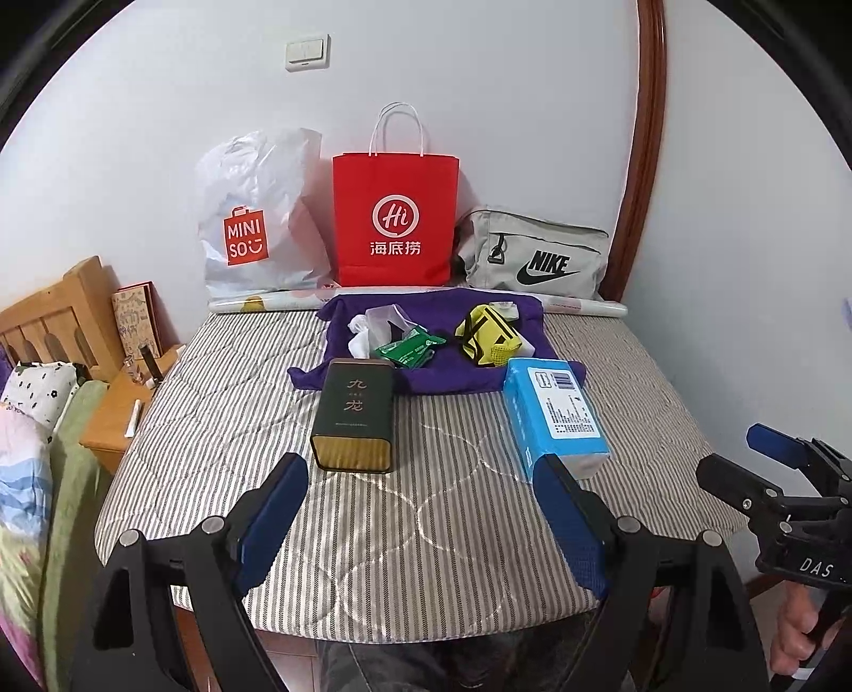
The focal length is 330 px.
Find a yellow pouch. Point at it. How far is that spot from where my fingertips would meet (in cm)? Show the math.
Where the fingertips would meet: at (420, 454), depth ≈ 13.1 cm
Yellow pouch: at (488, 336), depth ≈ 47.2 cm
Ahead = object depth − fingertip depth = 47.2 − 13.1 = 34.1 cm
Right of the fingertips ≈ 9.9 cm
Down from the fingertips ≈ -8.4 cm
Total distance = √(ahead² + right² + down²) = √(34.1² + 9.9² + (-8.4)²) = 36.5 cm
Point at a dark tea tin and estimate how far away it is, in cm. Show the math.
Location: (355, 415)
Opposite edges: (314, 416), (393, 416)
Span in the image = 393 − 314 = 79 px
True span ≈ 8.0 cm
Depth = focal length × true span / span in the image = 330 × 8.0 / 79 = 33.4 cm
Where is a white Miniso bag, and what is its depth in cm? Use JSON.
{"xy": [256, 224], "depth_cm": 47.2}
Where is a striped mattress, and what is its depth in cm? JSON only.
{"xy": [458, 511], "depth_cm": 31.1}
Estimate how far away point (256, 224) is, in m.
0.472
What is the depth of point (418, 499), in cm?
31.9
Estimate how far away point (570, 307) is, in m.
0.626
